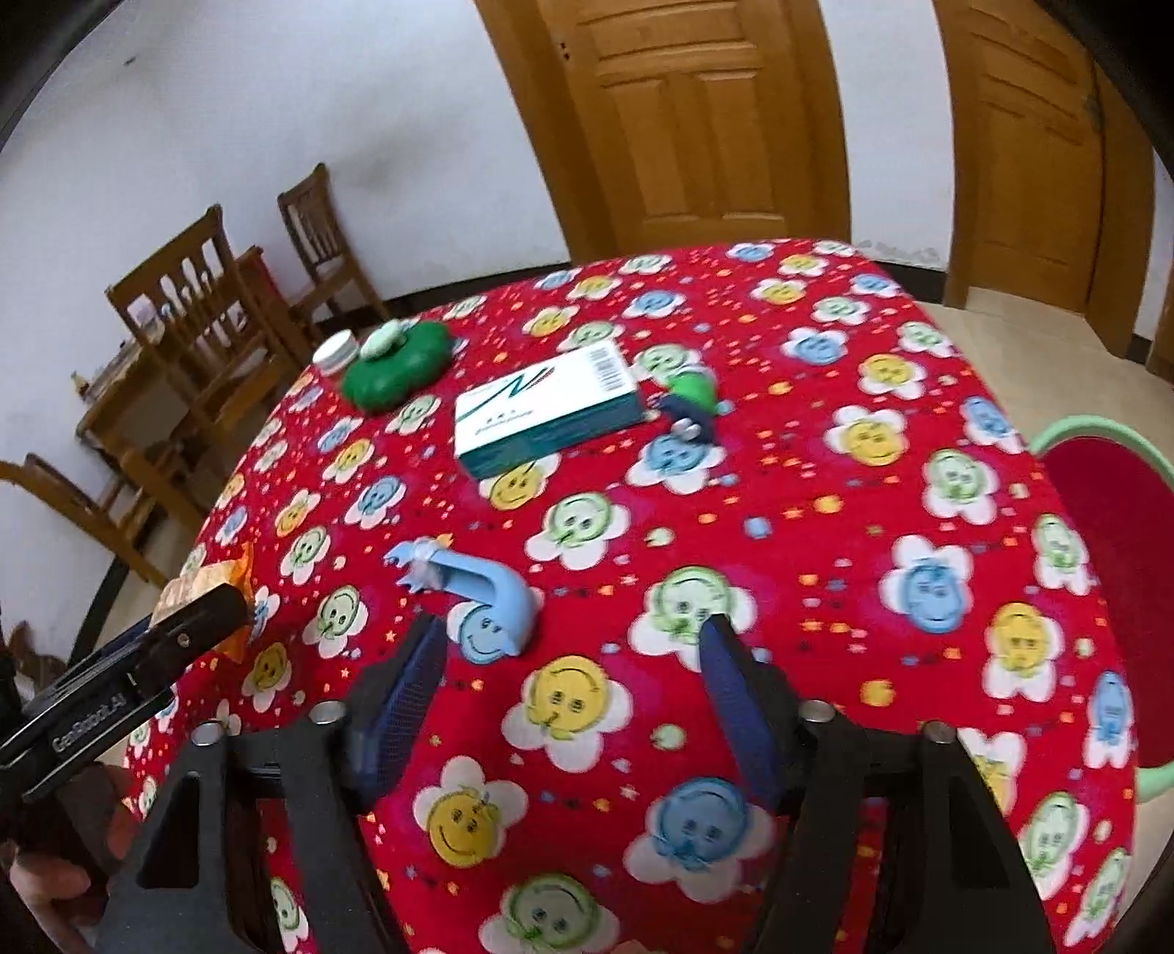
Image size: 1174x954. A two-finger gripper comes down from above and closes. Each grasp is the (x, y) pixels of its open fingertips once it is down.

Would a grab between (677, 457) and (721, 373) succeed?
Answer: Yes

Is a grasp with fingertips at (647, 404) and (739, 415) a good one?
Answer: No

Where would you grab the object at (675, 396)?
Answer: [[658, 477], [726, 359]]

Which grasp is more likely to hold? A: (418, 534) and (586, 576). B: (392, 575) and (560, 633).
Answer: B

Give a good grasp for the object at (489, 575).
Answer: [[457, 639], [498, 528]]

